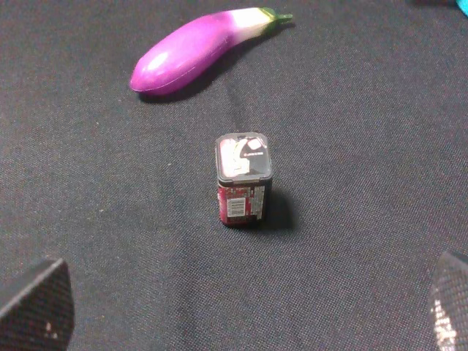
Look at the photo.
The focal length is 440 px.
Set the gripper width for the small dark box at column 245, row 179: how wide is it in centimeters?
=> 4.2 cm
